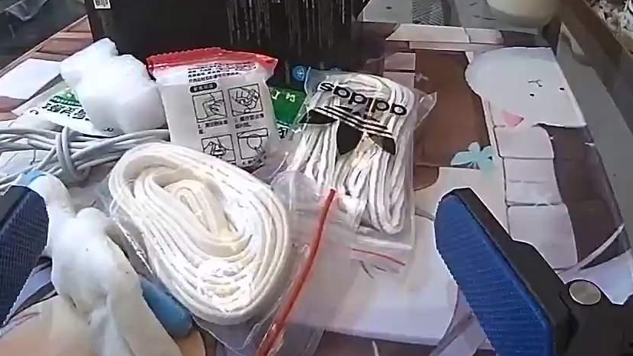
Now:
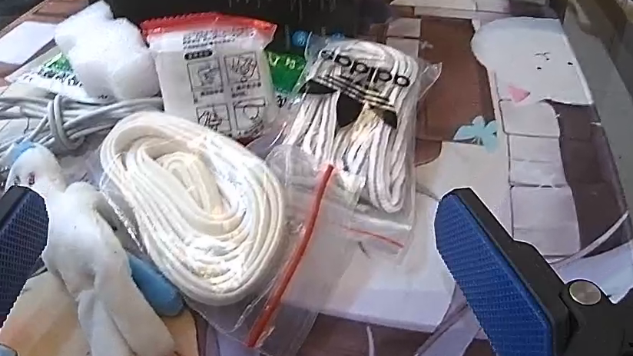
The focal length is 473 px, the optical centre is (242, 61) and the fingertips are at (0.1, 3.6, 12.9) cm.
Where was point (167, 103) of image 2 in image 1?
[172, 134]
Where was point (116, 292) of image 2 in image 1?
[128, 312]
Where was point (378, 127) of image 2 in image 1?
[377, 154]
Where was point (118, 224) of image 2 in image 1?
[128, 248]
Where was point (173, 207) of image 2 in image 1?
[181, 231]
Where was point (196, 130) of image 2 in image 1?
[202, 159]
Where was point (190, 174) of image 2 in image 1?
[197, 200]
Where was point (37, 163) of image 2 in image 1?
[47, 191]
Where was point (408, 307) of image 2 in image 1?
[412, 322]
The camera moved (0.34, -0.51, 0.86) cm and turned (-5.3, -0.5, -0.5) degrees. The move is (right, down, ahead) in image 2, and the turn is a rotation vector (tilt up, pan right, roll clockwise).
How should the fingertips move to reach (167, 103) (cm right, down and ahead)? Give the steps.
Same point in image 1: (172, 134)
Lens distortion: too large to triangulate
Estimated depth: about 20.9 cm
Right of the camera = (x - centre x) * depth / focal length = (167 - 242) * 20.9 / 473 = -3.3 cm
Down from the camera = (y - centre y) * depth / focal length = (103 - 61) * 20.9 / 473 = 1.9 cm
From the fingertips = (right, down, depth) - fingertips = (-3.3, 1.9, 20.9) - (0.1, 3.6, 12.9) = (-3.4, -1.7, 8.0) cm
Would the fingertips close on that exact spot? no
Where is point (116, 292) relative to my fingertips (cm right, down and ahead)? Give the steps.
Same point in image 1: (128, 312)
Lens distortion: too large to triangulate
Estimated depth: about 12.9 cm
Right of the camera: about -3.9 cm
Down from the camera: about 7.1 cm
From the fingertips = (right, down, depth) - fingertips = (-3.9, 7.1, 12.9) - (0.1, 3.6, 12.9) = (-4.0, 3.5, 0.0) cm
Would the fingertips close on that exact spot? no
